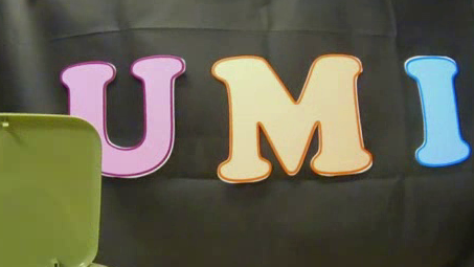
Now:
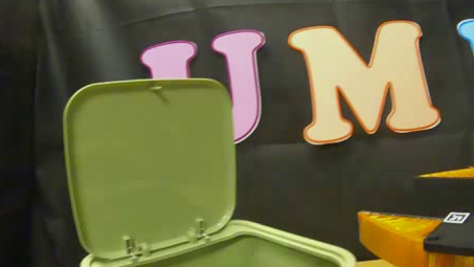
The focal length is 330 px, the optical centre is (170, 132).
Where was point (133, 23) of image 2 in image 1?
[59, 39]
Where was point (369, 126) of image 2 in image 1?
[291, 167]
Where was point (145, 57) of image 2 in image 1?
[65, 75]
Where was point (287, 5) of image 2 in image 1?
[217, 31]
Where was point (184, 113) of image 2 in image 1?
[39, 151]
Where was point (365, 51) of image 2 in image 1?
[295, 86]
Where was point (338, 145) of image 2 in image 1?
[254, 184]
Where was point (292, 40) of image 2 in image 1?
[216, 69]
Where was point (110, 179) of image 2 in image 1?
out of view
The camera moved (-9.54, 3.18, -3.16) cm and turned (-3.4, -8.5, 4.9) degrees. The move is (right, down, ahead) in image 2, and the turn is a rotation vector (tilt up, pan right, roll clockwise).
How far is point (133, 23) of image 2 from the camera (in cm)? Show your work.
Same point in image 1: (59, 39)
Lens distortion: too large to triangulate
Depth ~ 81.4 cm
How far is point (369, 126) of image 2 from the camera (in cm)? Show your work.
Same point in image 1: (291, 167)
Lens distortion: too large to triangulate
Depth ~ 64.3 cm
